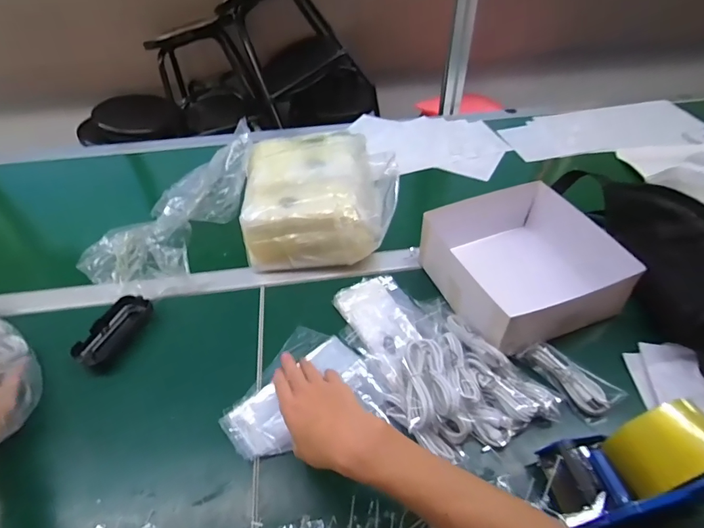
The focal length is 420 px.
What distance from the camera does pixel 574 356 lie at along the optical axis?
1.707 ft

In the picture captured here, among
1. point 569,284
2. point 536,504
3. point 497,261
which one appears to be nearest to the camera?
point 536,504

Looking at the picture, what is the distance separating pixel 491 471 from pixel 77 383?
0.554 m

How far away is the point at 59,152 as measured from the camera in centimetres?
221.3

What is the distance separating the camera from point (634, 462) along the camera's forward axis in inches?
14.97

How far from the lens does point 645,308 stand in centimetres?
54.5

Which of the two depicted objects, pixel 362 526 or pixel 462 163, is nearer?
pixel 362 526

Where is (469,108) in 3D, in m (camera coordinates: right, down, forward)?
(0.437, -0.582, 1.550)

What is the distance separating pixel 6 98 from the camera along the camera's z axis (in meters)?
1.996

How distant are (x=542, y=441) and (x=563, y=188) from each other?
45.1 cm

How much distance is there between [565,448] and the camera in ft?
1.350

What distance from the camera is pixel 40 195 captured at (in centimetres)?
226.8

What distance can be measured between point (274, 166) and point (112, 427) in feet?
1.475

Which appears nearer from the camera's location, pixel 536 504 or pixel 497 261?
pixel 536 504

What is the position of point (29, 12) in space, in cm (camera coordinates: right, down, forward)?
(-144.4, -112.6, 186.3)

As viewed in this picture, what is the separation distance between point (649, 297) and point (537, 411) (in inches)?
9.34

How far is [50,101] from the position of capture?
2091 millimetres

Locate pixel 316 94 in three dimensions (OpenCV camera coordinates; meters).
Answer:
(-0.126, -0.607, 1.490)

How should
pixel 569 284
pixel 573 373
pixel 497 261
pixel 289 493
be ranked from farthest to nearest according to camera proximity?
pixel 497 261 > pixel 569 284 > pixel 573 373 > pixel 289 493

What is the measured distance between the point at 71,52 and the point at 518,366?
2.440m

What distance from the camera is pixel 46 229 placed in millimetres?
2364

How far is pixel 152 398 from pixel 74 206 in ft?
7.265

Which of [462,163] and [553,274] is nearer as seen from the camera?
[553,274]
